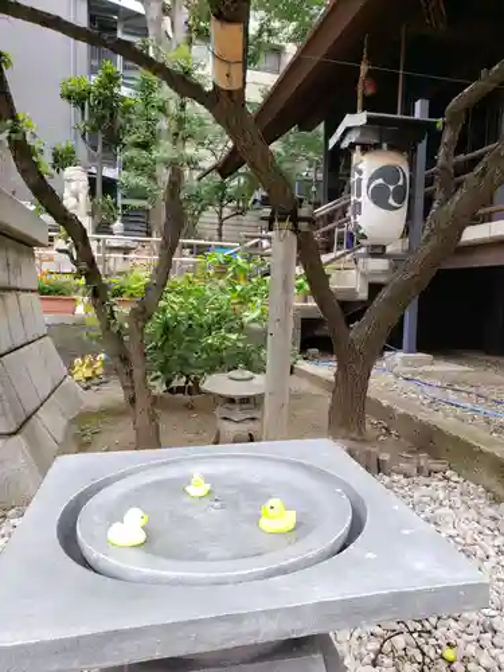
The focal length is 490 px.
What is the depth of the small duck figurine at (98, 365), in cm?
601.2
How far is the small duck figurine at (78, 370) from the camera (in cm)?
575.8
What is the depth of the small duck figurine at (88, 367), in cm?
583.2
